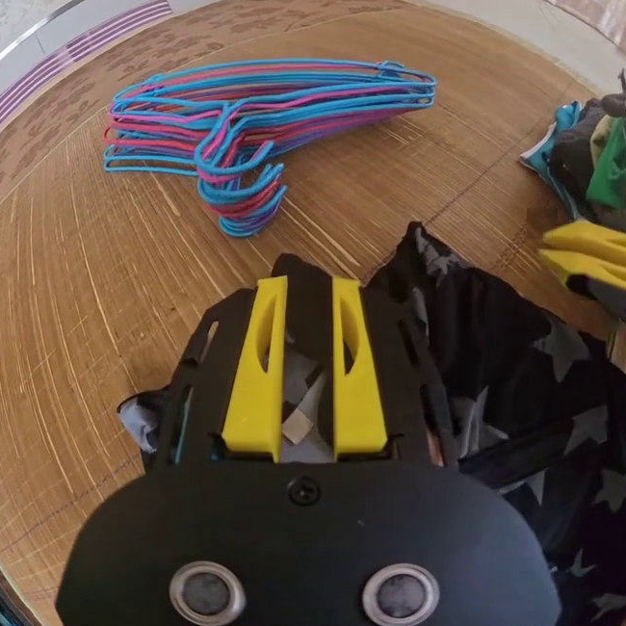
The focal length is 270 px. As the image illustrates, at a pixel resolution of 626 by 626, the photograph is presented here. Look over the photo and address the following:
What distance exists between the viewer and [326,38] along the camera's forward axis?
1.741 ft

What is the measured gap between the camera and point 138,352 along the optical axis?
26.3 centimetres

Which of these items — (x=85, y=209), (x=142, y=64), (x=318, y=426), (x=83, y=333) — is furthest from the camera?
(x=142, y=64)

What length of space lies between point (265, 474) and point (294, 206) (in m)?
0.31

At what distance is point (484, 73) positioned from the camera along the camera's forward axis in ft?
1.51

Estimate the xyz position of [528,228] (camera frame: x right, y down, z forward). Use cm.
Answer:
(30.4, -10.9, 29.7)

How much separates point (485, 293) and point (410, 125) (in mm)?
319

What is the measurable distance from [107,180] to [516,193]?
686 millimetres

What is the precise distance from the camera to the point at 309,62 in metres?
0.27

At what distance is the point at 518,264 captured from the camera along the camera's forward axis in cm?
28.0

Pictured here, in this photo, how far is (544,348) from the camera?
0.23m

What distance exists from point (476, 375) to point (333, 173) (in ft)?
0.97

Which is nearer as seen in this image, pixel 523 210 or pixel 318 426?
pixel 318 426

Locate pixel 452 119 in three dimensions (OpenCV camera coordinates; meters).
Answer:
(0.260, -0.347, 0.377)

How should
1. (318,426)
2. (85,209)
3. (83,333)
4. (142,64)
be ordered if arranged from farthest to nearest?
(142,64) > (85,209) > (83,333) > (318,426)

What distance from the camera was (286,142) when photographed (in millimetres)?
308

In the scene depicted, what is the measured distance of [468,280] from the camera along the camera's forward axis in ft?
0.82

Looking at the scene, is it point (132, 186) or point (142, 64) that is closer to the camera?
point (132, 186)

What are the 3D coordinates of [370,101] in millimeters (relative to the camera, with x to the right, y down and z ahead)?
(73, -262, 269)

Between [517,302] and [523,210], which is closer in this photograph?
[517,302]

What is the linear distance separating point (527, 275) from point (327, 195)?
0.903 ft

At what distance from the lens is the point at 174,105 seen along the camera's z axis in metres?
0.25

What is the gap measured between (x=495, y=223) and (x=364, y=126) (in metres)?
0.26
